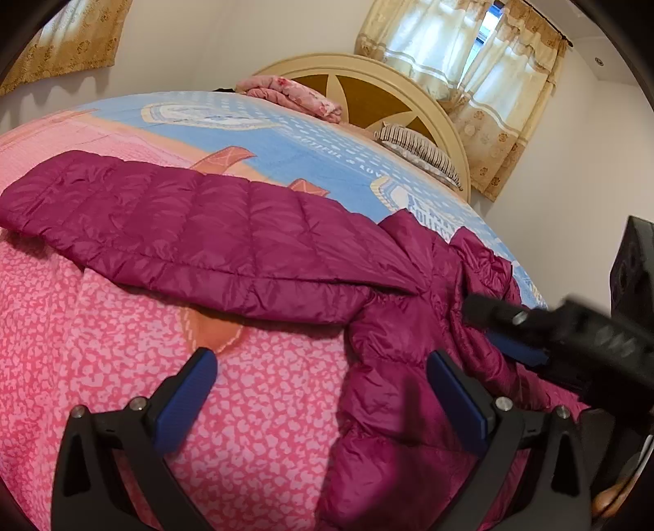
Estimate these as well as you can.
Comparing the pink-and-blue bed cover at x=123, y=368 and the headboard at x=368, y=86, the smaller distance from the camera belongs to the pink-and-blue bed cover.
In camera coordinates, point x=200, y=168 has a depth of 23.3 centimetres.
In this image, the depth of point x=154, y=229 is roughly 13.0 centimetres.
